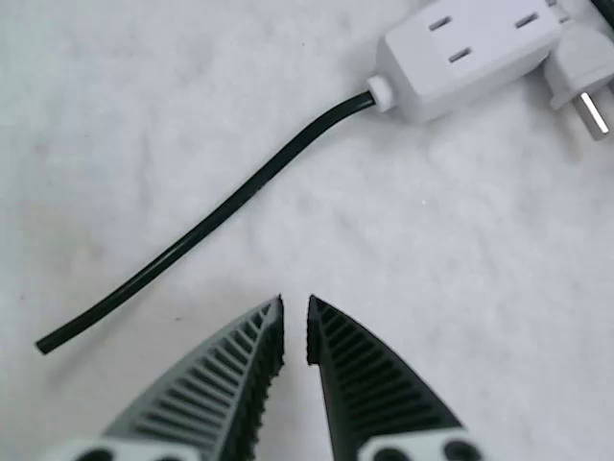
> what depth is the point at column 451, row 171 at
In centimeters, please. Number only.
14
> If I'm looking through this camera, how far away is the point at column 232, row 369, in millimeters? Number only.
100
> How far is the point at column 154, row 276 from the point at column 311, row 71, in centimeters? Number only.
9
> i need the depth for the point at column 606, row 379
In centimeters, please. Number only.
13
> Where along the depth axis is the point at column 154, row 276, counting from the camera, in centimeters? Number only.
15
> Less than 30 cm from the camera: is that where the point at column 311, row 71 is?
yes
